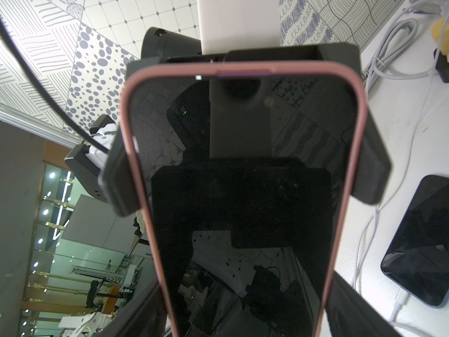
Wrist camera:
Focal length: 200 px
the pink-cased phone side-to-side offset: Left 2cm.
